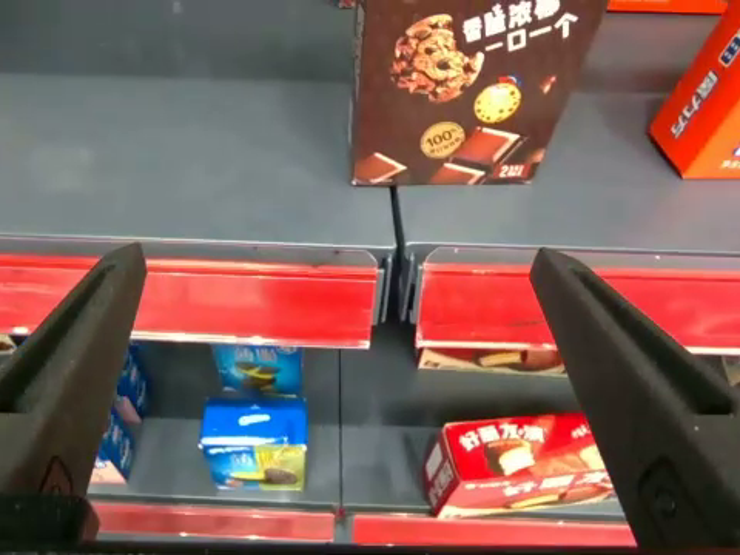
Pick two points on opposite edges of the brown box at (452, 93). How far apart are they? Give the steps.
Real span ≈ 9.1 cm
Edges: (355, 93), (569, 93)
Span in the image = 569 - 355 = 214 px
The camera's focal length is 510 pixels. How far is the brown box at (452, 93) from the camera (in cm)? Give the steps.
Distance from the camera = focal length * real span / span in the image = 510 * 9.1 / 214 = 21.7 cm
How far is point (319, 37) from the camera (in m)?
0.34
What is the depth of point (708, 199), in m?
0.24
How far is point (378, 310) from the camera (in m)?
0.23
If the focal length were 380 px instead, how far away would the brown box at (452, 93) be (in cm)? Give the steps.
Distance from the camera = focal length * real span / span in the image = 380 * 9.1 / 214 = 16.2 cm
